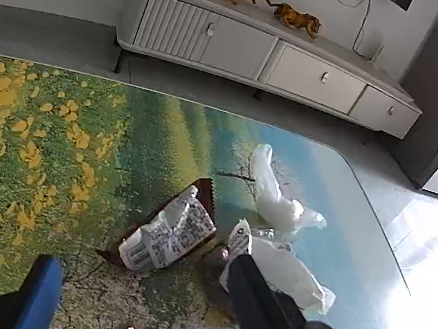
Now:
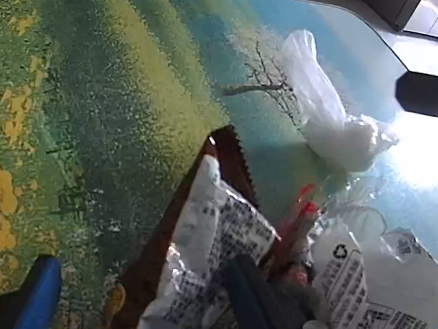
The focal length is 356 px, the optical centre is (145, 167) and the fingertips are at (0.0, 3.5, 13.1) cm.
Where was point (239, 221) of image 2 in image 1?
[197, 215]
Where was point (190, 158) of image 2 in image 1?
[185, 187]
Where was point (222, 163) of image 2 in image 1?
[199, 191]
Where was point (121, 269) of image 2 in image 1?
[136, 226]
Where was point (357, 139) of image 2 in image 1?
[285, 211]
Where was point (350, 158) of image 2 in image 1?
[281, 222]
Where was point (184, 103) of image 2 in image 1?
[192, 171]
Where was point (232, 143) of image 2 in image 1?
[208, 187]
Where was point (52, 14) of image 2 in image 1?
[134, 101]
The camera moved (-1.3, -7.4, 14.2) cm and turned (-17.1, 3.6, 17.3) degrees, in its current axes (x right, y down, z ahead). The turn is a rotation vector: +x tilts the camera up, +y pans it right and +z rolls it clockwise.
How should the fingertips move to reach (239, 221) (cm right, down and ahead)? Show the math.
In image 1: (197, 215)
Lens distortion: small
With the camera's turn undone = (197, 215) rotated by (17.1, -3.6, -17.3) degrees = (171, 95)
Shift in y = 95 - 221 = -126 px
Pixels from centre = 95 - 167 = -72 px
Depth = (focal length * move down - pixels from centre * move ahead) / shift = (356 * (-7.4) - (-72) * 14.2) / (-126) = (-2634.4 - (-1022.4)) / (-126) = -1612 / (-126) = 12.8 cm
Right of the camera = (x - centre x) * depth / focal length = (239 - 145) * 12.8 / 356 = 3.4 cm
Down from the camera = (y - centre y) * depth / focal length = (221 - 167) * 12.8 / 356 = 1.9 cm
From the fingertips = (right, down, depth) - fingertips = (3.4, 1.9, 12.8) - (0.0, 3.5, 13.1) = (3.4, -1.6, -0.3) cm
Between the fingers? maybe
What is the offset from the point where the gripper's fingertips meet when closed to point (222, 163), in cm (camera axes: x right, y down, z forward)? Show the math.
In image 1: (199, 191)
Lens distortion: small
With the camera's turn undone = (199, 191) rotated by (17.1, -3.6, -17.3) degrees = (166, 71)
Shift in y = 71 - 163 = -92 px
Pixels from centre = 71 - 167 = -96 px
Depth = (focal length * move down - pixels from centre * move ahead) / shift = (356 * (-7.4) - (-96) * 14.2) / (-92) = (-2634.4 - (-1363.2)) / (-92) = -1271.2 / (-92) = 13.8 cm
Right of the camera = (x - centre x) * depth / focal length = (222 - 145) * 13.8 / 356 = 3.0 cm
Down from the camera = (y - centre y) * depth / focal length = (163 - 167) * 13.8 / 356 = -0.2 cm
From the fingertips = (right, down, depth) - fingertips = (3.0, -0.2, 13.8) - (0.0, 3.5, 13.1) = (3.0, -3.7, 0.7) cm
Between the fingers? no
